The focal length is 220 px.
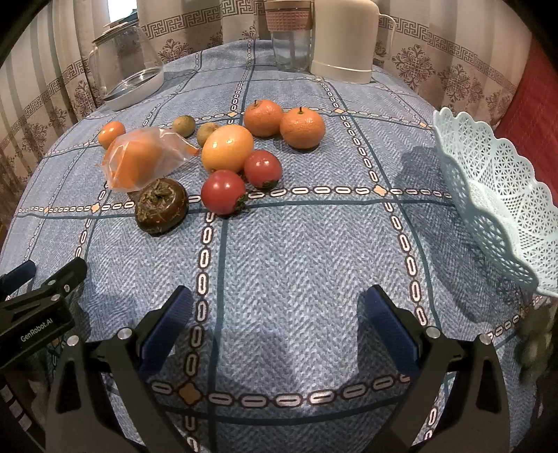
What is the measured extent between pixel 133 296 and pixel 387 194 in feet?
0.639

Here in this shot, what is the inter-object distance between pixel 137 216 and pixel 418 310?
7.51 inches

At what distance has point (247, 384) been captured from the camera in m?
0.082

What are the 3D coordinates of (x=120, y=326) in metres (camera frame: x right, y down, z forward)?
(-0.099, 0.062, 0.098)

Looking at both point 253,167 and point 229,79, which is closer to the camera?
point 253,167

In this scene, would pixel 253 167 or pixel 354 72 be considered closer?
pixel 253 167

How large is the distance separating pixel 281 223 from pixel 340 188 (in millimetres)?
54

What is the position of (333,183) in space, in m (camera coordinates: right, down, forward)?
(0.043, -0.034, 0.156)

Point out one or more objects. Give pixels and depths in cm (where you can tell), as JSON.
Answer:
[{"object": "yellow-orange fruit", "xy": [227, 149], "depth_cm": 14.3}, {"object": "pink band", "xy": [289, 20]}, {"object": "blue checked tablecloth", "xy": [296, 251], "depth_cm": 12.6}, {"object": "cream thermos jug", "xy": [344, 38]}, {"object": "pale blue lattice basket", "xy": [495, 195]}, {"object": "dark brown fruit", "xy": [161, 206], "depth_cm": 12.7}]

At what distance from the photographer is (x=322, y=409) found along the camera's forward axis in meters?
0.072

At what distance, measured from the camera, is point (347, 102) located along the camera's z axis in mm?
236

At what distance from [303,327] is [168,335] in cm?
6.6

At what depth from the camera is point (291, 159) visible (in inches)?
6.84

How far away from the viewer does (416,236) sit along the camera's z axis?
0.126m

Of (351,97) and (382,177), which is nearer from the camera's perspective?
(382,177)

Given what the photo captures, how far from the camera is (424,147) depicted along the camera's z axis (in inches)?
7.46

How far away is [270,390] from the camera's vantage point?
0.080m

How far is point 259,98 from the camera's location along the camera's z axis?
0.791 ft
